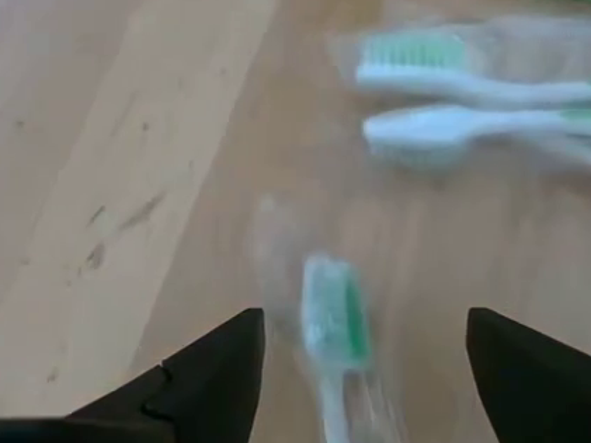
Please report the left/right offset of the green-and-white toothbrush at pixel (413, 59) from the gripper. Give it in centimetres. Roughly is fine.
2 to the right
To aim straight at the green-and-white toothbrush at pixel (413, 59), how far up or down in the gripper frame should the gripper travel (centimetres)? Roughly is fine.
6 up
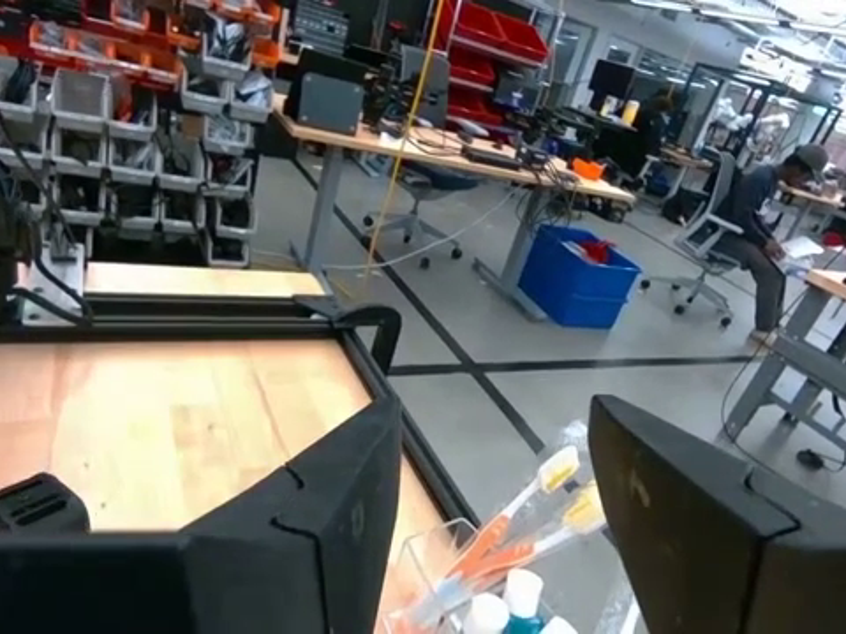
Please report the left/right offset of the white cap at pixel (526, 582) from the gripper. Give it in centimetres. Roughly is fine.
4 to the right
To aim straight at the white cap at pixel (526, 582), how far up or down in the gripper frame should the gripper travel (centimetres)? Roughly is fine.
22 down
